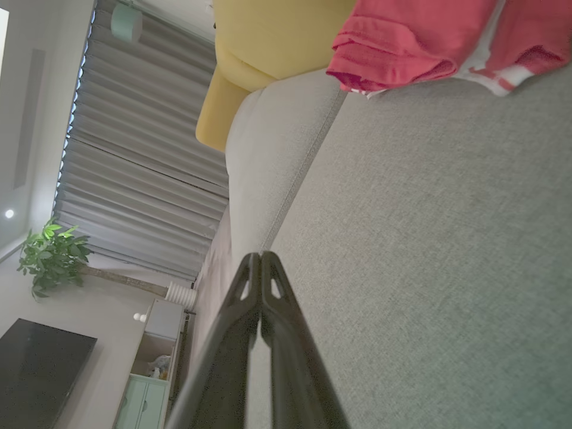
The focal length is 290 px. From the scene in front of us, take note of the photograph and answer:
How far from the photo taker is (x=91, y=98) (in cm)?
313.8

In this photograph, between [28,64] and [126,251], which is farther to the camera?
[126,251]

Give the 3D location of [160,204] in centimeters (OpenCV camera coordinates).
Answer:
(-162.1, -13.0, 368.1)

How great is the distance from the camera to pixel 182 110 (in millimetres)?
3363

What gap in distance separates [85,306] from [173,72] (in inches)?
106.80

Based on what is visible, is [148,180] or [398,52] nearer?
[398,52]

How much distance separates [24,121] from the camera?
278.9 centimetres

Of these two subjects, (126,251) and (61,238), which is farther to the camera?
(126,251)

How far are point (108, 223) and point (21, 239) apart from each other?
3.430 ft

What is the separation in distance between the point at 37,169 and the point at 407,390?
4.305 meters

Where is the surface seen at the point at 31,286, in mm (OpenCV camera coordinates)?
(-2680, 747, 2755)

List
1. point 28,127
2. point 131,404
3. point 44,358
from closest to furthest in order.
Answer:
point 131,404 → point 44,358 → point 28,127

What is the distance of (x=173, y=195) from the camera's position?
3674 mm

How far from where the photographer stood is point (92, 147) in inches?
129.84

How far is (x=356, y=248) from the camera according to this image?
22.9cm

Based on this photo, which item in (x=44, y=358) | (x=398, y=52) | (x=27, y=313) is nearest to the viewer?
(x=398, y=52)

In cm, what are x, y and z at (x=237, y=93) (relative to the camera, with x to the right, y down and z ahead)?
(-42.6, -104.5, 260.3)

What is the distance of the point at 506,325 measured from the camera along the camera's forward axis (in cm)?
12.6

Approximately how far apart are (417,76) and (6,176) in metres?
3.952

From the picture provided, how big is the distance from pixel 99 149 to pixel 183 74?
132.1cm

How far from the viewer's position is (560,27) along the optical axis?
0.146m

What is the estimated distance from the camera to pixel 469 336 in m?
0.137

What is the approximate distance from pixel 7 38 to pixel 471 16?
3.440 m
